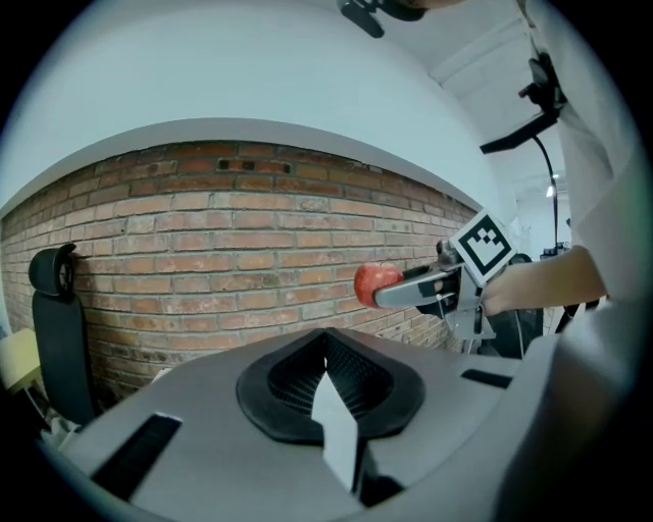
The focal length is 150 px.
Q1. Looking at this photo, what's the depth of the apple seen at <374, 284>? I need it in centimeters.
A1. Approx. 20.6 cm.

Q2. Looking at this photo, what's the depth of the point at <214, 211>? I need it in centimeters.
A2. Approx. 36.8 cm.

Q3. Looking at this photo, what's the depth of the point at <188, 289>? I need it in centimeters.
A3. Approx. 34.2 cm.

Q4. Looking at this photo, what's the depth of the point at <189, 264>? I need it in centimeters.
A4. Approx. 34.3 cm.

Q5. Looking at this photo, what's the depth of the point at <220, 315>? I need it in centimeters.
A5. Approx. 37.8 cm.

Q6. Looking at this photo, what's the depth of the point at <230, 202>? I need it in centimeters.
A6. Approx. 38.3 cm.

